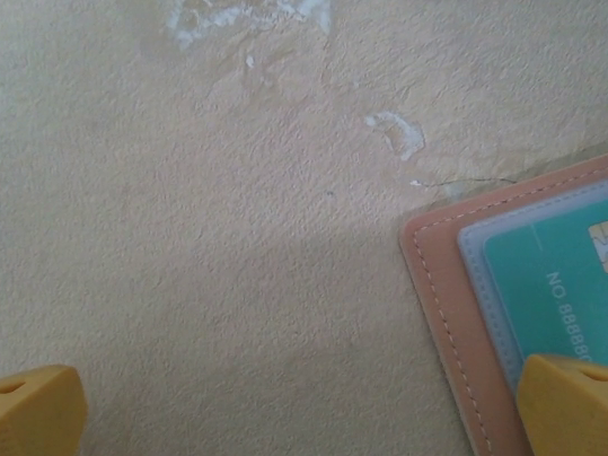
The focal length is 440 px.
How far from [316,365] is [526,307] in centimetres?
4.8

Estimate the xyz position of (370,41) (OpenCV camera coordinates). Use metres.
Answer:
(0.017, -0.047, 0.110)

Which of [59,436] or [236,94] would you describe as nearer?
[59,436]

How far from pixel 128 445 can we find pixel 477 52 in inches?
4.99

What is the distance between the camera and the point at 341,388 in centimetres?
10.3

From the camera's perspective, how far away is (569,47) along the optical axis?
111mm

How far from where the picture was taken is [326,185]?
0.11m

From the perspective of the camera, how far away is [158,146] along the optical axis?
0.11m

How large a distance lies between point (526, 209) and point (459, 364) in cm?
4.0

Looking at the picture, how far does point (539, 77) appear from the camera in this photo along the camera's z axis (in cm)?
11.0

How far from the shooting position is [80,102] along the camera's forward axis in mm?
107

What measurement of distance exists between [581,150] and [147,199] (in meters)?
0.11

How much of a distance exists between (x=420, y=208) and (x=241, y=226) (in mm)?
43

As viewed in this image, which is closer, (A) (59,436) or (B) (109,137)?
(A) (59,436)

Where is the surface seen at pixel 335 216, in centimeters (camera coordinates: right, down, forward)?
(0.7, -0.3, 10.6)

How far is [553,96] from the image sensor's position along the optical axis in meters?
0.11

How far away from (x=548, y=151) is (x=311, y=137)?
0.191 ft

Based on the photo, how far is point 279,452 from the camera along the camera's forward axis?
0.332 ft

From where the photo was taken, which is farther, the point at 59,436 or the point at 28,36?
the point at 28,36

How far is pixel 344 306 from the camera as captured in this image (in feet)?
0.34

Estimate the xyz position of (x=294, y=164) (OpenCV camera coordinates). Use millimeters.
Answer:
(-2, -16, 107)
